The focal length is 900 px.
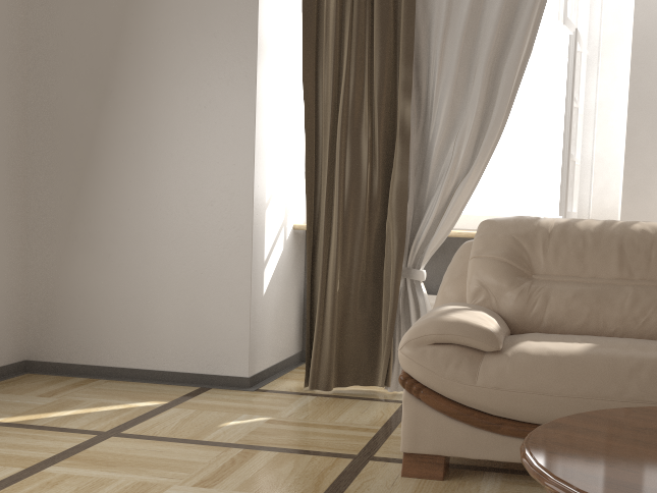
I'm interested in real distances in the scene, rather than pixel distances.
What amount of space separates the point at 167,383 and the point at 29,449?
1259mm

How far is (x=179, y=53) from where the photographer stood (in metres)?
4.45

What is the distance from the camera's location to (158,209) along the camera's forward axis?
177 inches

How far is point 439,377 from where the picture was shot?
2934mm

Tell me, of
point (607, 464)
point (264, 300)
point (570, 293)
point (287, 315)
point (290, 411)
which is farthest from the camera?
point (287, 315)

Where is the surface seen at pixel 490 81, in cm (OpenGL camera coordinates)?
(77, 78, -428)

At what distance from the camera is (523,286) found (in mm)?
3399

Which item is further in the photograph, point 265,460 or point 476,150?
point 476,150

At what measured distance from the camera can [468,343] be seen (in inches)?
116

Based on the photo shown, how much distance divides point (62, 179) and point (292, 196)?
46.5 inches

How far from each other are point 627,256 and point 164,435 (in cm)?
191

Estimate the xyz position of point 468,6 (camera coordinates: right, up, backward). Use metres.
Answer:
(0.65, 1.11, -4.24)

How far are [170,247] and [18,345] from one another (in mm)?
949

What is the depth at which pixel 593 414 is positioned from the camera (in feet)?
7.49

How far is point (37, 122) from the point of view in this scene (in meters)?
4.65

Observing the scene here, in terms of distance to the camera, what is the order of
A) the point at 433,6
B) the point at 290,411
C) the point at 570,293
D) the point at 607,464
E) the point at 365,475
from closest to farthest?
the point at 607,464, the point at 365,475, the point at 570,293, the point at 290,411, the point at 433,6

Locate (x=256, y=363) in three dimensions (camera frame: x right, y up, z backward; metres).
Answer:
(-0.36, -0.58, -4.51)

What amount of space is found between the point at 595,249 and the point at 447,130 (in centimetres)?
114

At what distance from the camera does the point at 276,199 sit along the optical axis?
186 inches

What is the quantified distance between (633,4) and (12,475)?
11.7 feet

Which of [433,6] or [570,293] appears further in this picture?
[433,6]

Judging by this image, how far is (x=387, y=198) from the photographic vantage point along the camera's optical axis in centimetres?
440

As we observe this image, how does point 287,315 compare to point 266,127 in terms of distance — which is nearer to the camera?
point 266,127
